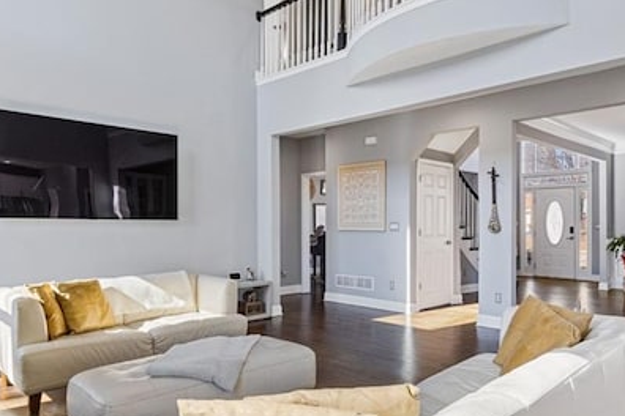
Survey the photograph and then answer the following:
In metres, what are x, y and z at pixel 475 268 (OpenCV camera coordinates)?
(2.76, 1.03, 8.30)

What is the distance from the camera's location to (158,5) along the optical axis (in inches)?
241

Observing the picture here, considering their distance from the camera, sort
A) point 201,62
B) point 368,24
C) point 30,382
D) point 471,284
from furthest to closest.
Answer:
point 471,284 → point 201,62 → point 368,24 → point 30,382

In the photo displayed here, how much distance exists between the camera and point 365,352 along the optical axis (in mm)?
4529

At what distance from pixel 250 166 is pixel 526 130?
3.58 meters

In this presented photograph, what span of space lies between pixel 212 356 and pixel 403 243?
13.9ft

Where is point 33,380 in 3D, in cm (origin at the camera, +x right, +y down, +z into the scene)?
(-167, 107, 339)

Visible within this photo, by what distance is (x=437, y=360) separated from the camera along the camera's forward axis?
4.19m

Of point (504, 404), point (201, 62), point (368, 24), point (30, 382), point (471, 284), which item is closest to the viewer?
point (504, 404)

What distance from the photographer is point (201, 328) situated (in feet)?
13.7

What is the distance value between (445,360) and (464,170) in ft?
16.6

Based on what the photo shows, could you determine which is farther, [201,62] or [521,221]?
[521,221]

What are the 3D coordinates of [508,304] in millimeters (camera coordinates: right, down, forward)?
(2127, 1051, 5251)

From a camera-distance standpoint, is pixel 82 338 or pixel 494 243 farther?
pixel 494 243

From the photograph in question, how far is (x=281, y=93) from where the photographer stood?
6.51 meters

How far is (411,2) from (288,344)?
2.95 metres

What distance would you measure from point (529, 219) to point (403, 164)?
214 inches

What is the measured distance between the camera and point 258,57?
6.89m

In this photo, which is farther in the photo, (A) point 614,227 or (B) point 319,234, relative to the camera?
(B) point 319,234

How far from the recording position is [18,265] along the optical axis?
519 centimetres

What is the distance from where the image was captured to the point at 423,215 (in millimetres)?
6795

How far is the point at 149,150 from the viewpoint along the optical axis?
5.93 meters

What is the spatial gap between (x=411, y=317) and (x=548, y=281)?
498cm
